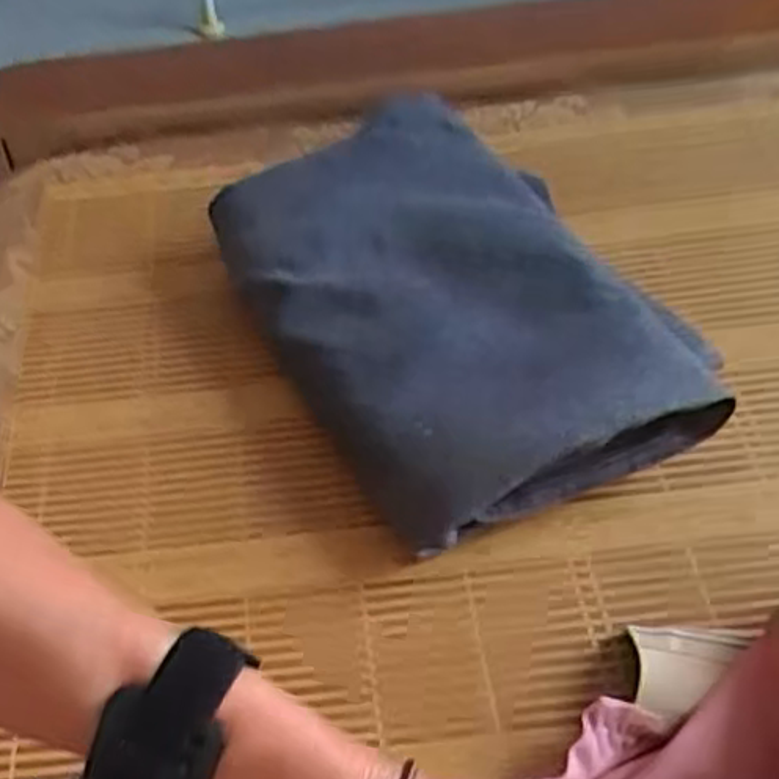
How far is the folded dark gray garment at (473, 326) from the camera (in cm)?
51.8
